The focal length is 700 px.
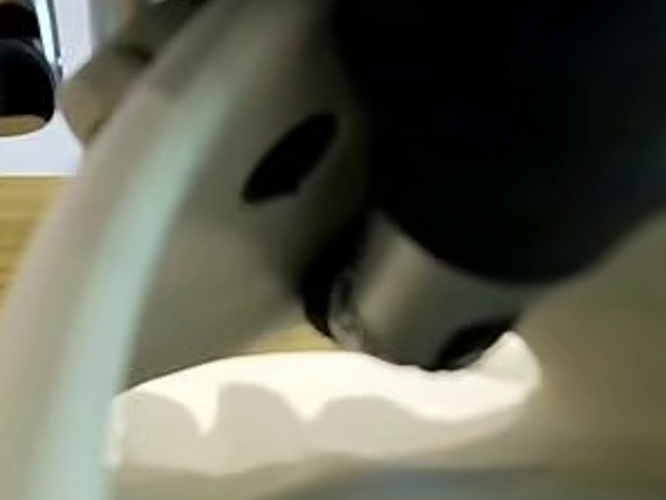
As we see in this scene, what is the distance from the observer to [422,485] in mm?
156

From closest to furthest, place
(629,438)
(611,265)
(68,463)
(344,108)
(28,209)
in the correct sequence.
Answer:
(68,463), (344,108), (28,209), (611,265), (629,438)

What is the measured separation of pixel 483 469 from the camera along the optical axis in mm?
162

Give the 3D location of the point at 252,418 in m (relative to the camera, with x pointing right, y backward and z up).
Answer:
(-0.019, -0.163, -0.039)

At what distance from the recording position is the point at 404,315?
0.085m

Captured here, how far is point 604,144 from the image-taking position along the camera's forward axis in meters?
0.061

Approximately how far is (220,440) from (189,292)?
81mm

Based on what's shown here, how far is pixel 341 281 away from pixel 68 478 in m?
0.048

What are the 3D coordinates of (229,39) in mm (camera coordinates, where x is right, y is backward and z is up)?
(-9, -62, 19)

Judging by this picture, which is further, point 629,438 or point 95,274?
point 629,438

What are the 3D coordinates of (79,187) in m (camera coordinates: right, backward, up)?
(-0.023, -0.059, 0.006)

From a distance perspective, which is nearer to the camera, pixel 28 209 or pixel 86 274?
pixel 86 274

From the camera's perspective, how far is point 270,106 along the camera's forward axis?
0.066 metres

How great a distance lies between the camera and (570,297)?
0.137 meters

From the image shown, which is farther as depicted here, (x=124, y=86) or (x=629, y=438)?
(x=629, y=438)

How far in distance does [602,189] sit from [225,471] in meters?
0.107

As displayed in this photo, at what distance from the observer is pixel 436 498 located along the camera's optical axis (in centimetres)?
15.5

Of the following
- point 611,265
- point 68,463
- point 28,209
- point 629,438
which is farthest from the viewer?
point 629,438

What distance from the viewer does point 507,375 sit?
0.171 m

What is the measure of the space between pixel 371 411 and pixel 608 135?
0.389ft

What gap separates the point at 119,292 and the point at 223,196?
18 millimetres

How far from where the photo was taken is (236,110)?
6.3 centimetres

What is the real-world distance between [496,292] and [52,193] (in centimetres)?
6.4
